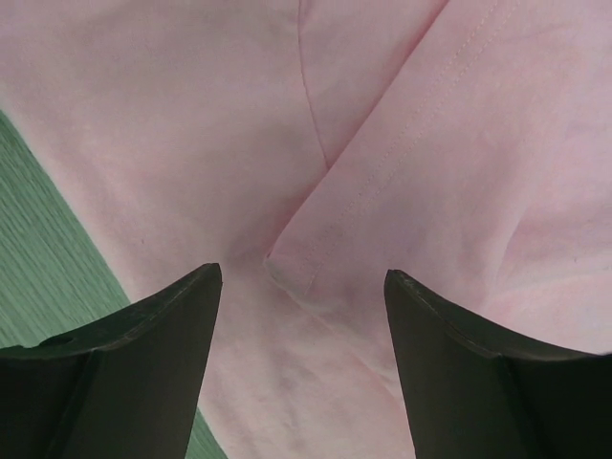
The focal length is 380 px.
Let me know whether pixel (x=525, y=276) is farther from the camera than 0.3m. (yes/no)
No.
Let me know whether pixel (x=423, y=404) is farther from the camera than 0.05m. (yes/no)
Yes.
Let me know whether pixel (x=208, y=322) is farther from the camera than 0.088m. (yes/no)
Yes.
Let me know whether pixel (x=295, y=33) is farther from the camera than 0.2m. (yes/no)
No.
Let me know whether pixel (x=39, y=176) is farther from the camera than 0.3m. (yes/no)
No.
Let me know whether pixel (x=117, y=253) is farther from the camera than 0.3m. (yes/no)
No.
